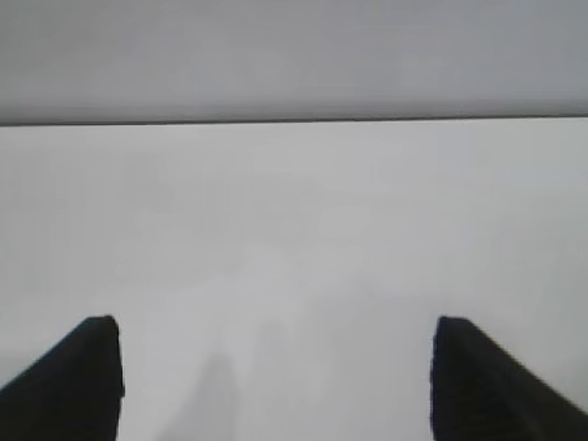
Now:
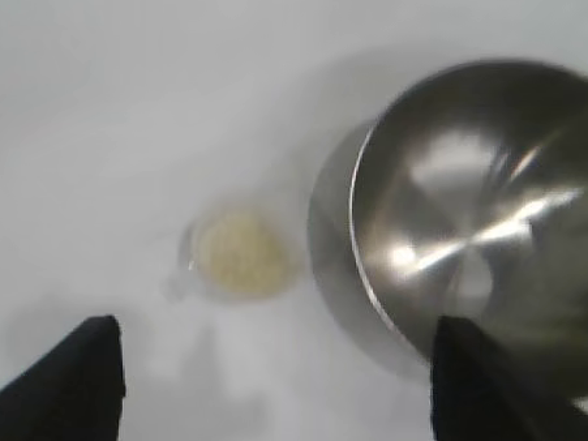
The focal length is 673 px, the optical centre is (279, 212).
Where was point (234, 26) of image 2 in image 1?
[331, 330]
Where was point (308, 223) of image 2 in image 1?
out of view
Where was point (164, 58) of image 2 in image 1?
[204, 362]
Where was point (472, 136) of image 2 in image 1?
out of view
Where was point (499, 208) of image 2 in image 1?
out of view
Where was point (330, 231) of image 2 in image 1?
out of view
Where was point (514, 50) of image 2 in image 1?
out of view
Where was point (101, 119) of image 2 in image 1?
out of view
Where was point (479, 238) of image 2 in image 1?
out of view
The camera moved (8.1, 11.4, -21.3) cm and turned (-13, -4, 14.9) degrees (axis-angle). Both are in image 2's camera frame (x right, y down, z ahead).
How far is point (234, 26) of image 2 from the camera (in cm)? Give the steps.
Match in image 1: (331, 330)
Lens distortion: small
With the camera's turn undone = (331, 330) rotated by (13, 4, -14.9) degrees = (386, 155)
Shift in x = 386 − 234 = 152 px
Pixels from centre = 386 − 279 = 107 px
Depth = (focal length × move right − pixels from centre × move ahead) / shift = (673 × 8.1 − 107 × (-21.3)) / 152 = (5451.3 − (-2279.1)) / 152 = 7730.4 / 152 = 50.9 cm
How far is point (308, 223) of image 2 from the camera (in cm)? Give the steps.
Match in image 1: out of view, so can't triangulate
Estimated depth ≈ 47.7 cm
